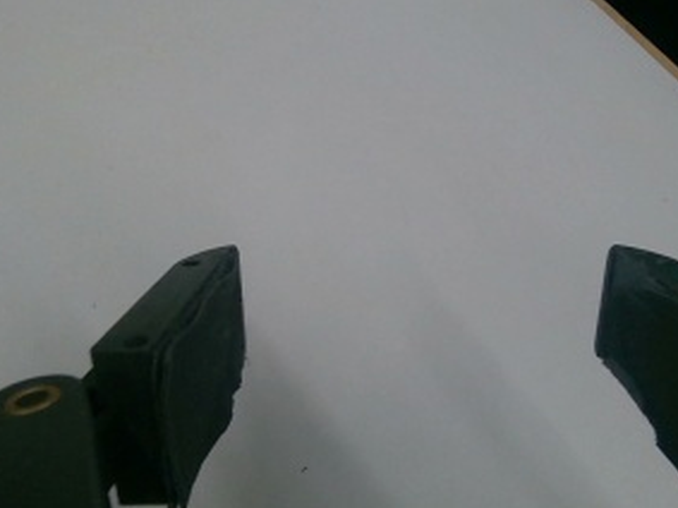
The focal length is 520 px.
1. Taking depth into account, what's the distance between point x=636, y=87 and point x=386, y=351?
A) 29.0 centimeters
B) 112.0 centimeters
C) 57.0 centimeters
A
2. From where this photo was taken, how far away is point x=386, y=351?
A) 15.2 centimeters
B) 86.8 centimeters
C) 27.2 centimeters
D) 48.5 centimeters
A
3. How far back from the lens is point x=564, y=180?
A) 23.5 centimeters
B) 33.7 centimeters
A
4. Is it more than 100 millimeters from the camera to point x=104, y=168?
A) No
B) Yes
B
